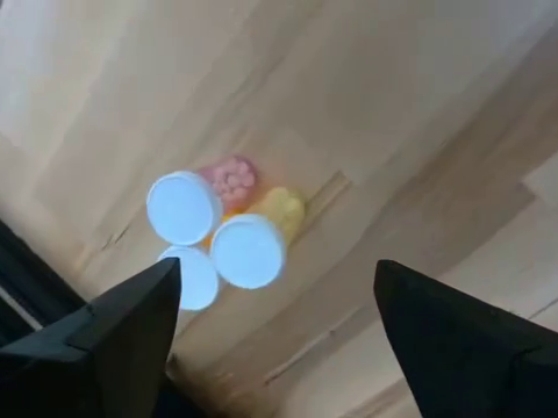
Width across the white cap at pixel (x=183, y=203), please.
about 2.8 cm
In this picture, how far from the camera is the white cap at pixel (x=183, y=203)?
about 14.0 cm
